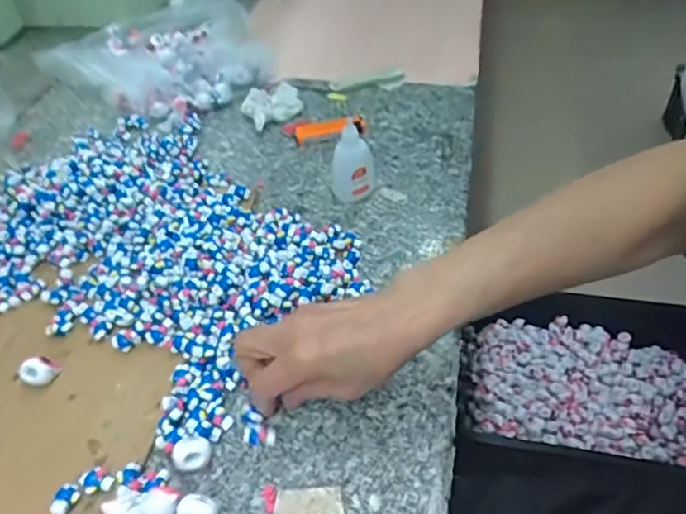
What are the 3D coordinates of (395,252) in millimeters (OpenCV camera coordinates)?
(49, -4, 536)

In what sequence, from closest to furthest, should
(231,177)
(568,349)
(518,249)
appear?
(518,249), (231,177), (568,349)

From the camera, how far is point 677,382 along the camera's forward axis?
1.106 m

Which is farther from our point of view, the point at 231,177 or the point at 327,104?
the point at 327,104

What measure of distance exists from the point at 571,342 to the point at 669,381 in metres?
0.187

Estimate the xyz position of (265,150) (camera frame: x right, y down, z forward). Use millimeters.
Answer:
(-92, -126, 684)

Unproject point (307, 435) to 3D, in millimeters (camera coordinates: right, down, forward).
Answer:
(-26, 129, 415)

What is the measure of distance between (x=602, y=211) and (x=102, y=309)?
0.401 metres

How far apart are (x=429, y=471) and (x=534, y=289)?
14.2 centimetres

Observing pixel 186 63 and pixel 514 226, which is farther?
pixel 186 63

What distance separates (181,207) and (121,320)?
0.488ft

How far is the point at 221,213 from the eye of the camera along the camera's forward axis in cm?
55.9

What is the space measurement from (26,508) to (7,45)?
0.843 meters

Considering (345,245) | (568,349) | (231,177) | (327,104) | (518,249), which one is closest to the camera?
(518,249)

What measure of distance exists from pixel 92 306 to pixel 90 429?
11.6cm

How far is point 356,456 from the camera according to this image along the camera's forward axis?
40.0cm

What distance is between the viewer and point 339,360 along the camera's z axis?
37.5cm

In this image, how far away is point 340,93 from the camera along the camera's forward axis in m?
0.751

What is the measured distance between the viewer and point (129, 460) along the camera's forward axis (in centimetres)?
40.7

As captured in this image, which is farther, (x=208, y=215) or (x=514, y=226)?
(x=208, y=215)

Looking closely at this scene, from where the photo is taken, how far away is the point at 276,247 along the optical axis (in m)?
0.528

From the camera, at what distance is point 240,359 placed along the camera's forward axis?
0.405m

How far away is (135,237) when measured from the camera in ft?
1.808
